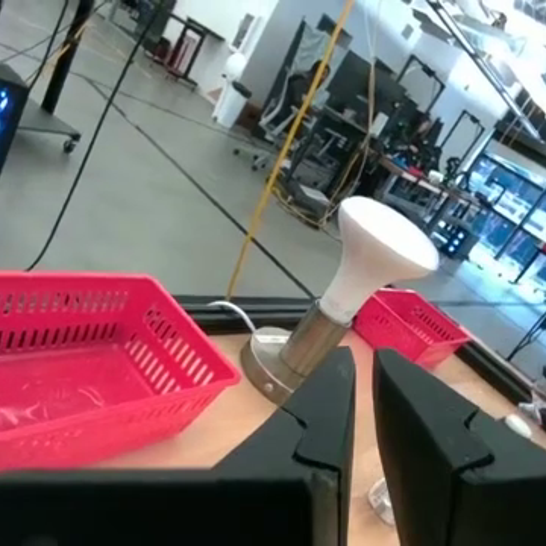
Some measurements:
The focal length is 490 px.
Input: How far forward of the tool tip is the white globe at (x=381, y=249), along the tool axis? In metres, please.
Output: 0.252 metres
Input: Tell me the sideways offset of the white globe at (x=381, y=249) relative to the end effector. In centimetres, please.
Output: Right: 3.7 centimetres
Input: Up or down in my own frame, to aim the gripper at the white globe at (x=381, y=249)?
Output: Down
